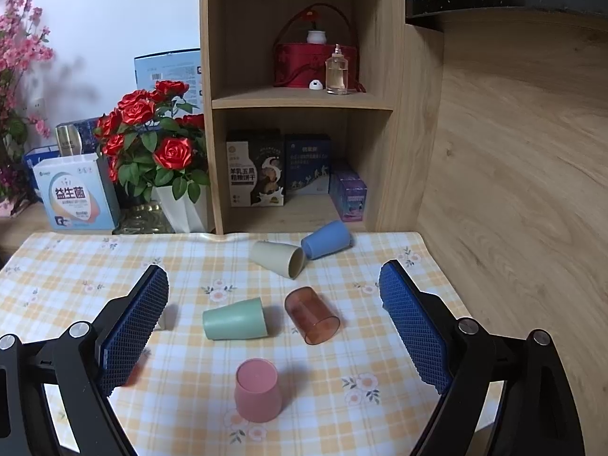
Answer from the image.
A shout from the camera bounces off each object. Which of the pink cup at 257,391 or the blue cup at 326,240 sends its echo back quicker?
=> the pink cup
If this image were mirrored top-to-bottom, would the blue cup at 326,240 then be to the right or left of the green cup at 234,320?
=> right
If the green cup at 234,320 and the blue cup at 326,240 swapped places, which way would the green cup at 234,320 have to move across the image, left or right?
=> right
With only the camera's flash as light, would the blue cup at 326,240 receive less flash light than the pink cup at 257,391?
=> yes
In OpenGL-style texture coordinates with v = 0 at the bottom of the image, which has the greater v, the pink cup at 257,391 or the blue cup at 326,240?
=> the blue cup
